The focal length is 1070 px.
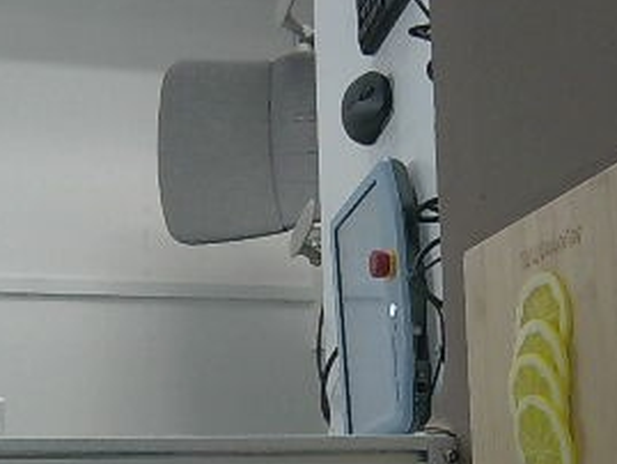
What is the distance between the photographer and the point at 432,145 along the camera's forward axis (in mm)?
1121

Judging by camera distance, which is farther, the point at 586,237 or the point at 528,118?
the point at 528,118

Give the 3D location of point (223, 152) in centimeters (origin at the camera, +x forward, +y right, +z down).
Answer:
(236.7, -18.5, -17.0)

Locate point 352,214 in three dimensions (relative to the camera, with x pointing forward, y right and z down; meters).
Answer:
(1.273, 0.051, -0.019)

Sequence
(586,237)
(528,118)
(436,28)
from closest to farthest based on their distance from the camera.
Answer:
(586,237) < (528,118) < (436,28)

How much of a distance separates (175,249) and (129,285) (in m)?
0.158

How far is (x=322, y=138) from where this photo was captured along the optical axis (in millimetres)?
1552

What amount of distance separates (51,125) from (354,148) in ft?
5.194

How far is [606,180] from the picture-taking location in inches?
21.18

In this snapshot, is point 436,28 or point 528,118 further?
point 436,28

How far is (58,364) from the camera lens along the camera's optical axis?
2.614 metres

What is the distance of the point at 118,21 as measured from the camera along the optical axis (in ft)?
9.538

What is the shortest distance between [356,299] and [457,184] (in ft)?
1.606

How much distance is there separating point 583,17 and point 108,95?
7.715 feet

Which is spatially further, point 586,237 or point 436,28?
point 436,28

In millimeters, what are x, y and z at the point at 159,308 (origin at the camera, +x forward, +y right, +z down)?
(2719, -381, 196)

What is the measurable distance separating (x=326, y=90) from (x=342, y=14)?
0.117m

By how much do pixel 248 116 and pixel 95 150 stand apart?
56.7 centimetres

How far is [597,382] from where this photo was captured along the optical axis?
1.743ft

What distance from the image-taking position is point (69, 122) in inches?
110.16

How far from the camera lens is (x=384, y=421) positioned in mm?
1127

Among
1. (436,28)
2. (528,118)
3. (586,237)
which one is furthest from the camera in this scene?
(436,28)

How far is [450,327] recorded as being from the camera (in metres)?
0.761
